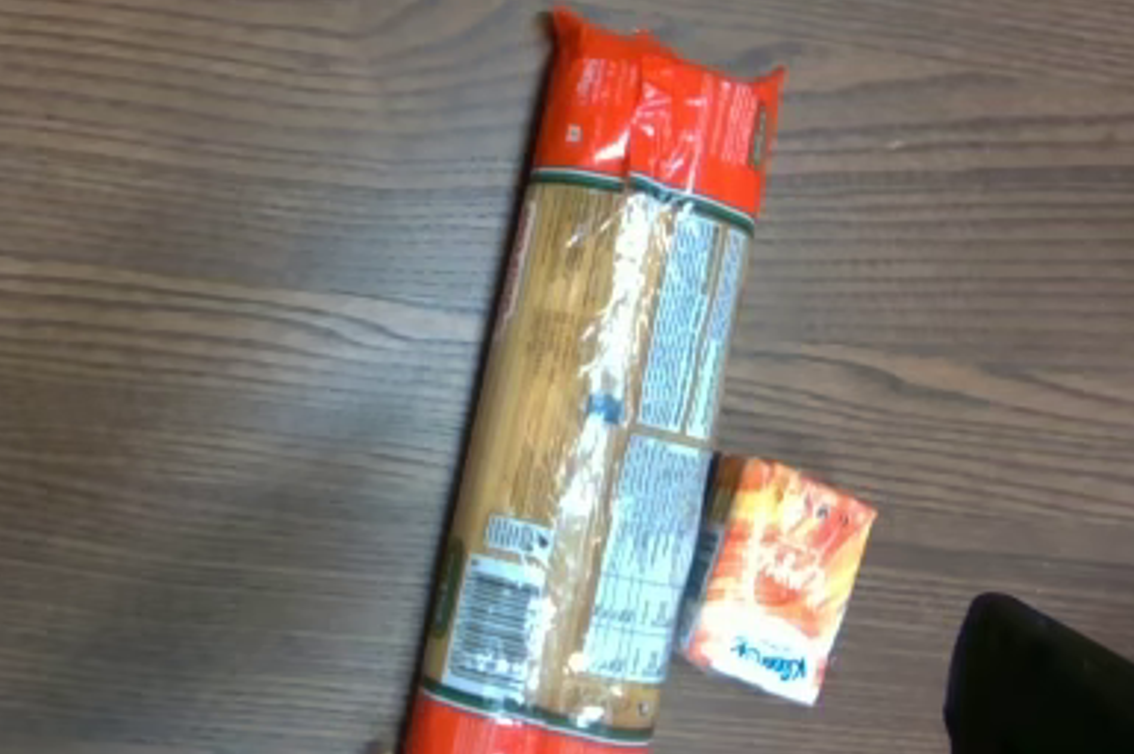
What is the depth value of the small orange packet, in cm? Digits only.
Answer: 33.1
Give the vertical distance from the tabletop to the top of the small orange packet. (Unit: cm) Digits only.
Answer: 3.1
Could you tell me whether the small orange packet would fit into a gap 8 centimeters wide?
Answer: Yes.
